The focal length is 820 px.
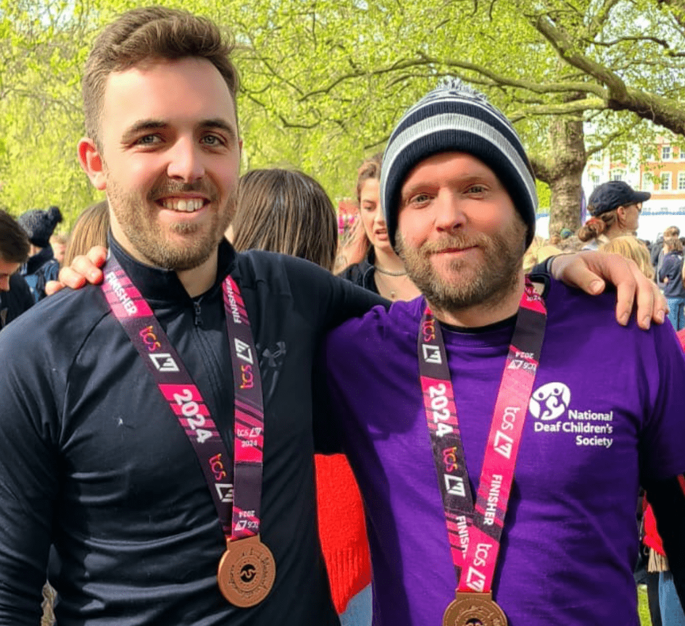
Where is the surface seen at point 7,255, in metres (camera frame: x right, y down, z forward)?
(-2.18, -0.37, 5.32)

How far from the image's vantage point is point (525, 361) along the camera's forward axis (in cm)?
203

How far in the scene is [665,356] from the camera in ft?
6.66

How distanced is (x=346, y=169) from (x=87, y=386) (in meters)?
19.9

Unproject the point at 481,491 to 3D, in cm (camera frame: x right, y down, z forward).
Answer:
(34, 43, 197)

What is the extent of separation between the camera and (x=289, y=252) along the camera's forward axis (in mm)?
3326

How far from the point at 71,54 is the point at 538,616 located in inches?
652

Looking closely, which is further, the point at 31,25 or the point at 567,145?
the point at 567,145

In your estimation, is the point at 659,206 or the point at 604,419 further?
the point at 659,206

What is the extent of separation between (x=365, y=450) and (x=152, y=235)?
802mm

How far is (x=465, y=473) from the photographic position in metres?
2.00

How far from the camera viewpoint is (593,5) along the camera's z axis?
1427 centimetres

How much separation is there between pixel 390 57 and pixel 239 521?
11.8 m

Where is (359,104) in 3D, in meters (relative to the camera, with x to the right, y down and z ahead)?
(0.30, -3.57, 14.02)

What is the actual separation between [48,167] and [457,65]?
42.9 ft

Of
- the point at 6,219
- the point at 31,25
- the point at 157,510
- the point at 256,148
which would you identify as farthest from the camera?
the point at 256,148

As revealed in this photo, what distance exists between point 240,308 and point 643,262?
3.85m

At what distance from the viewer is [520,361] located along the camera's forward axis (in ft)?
6.68

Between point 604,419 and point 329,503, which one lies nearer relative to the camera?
point 604,419

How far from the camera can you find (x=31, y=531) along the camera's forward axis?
1.83 metres

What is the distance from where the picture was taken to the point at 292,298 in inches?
93.1

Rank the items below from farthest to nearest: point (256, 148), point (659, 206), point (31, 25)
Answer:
point (659, 206) → point (256, 148) → point (31, 25)

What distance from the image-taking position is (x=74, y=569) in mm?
1918
